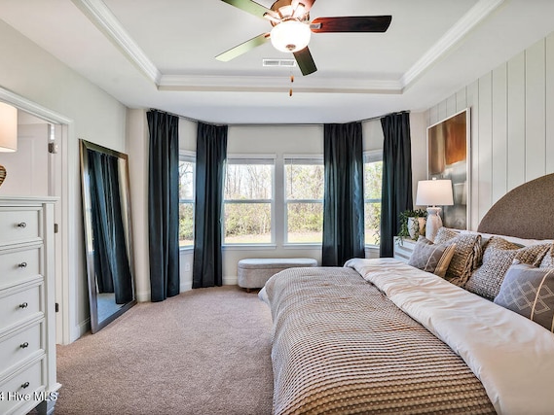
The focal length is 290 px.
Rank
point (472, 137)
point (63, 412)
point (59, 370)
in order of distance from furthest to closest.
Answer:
point (472, 137)
point (59, 370)
point (63, 412)

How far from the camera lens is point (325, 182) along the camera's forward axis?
4.43 meters

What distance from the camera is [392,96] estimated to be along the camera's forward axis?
3.41 meters

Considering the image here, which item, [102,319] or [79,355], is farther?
[102,319]

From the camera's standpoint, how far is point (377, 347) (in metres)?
1.21

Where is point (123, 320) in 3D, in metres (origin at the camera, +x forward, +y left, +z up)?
(3.18, 1.67, -1.23)

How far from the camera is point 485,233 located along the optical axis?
8.73ft

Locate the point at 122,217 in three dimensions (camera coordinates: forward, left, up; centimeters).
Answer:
(352, 186, -12)

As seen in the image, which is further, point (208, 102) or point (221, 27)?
point (208, 102)

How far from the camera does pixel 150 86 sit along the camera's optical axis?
310 cm

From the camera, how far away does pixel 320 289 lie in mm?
2028

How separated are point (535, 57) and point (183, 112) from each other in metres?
3.68

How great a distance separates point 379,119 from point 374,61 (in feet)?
4.72

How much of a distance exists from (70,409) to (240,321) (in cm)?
158

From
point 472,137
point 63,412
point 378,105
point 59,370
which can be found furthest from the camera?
point 378,105

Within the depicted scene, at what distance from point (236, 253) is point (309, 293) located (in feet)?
9.13

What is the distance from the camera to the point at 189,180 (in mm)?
4413

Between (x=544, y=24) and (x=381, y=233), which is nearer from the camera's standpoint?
(x=544, y=24)

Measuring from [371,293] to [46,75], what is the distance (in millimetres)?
3032

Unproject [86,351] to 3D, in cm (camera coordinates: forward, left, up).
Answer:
(250, 163, -123)

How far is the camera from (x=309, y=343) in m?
1.27

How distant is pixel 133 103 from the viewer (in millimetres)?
3595

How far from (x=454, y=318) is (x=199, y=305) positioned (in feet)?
9.77
